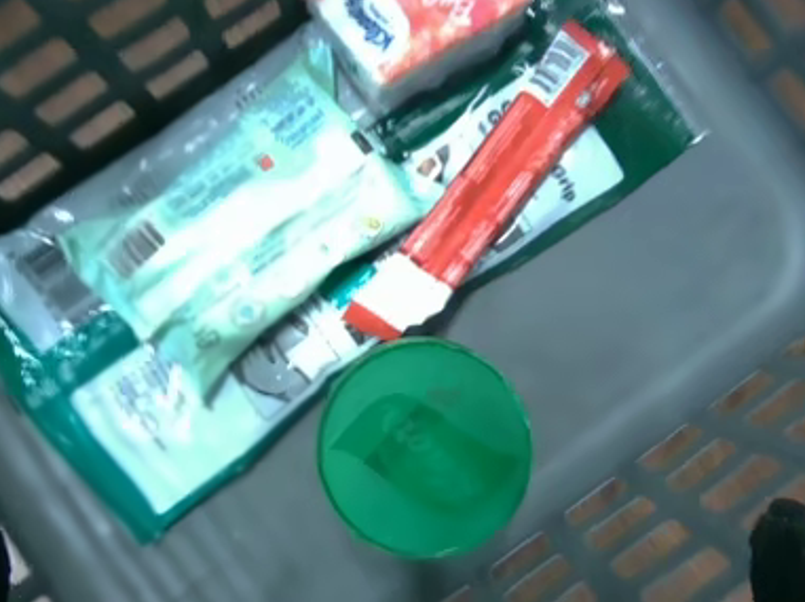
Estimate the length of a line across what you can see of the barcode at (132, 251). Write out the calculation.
Actual size ≈ 2.2 cm
Opposite edges: (115, 268), (157, 229)
Apparent size = sqrt((157 - 115)^2 + (268 - 229)^2) = 57 px
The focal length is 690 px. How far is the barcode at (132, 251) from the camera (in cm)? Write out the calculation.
Depth = focal length * actual size / apparent size = 690 * 2.2 / 57 = 26.6 cm
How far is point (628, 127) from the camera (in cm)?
29.3
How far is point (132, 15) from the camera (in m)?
0.228
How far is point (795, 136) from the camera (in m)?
0.285
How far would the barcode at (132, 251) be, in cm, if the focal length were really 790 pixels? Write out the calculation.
Depth = focal length * actual size / apparent size = 790 * 2.2 / 57 = 30.5 cm
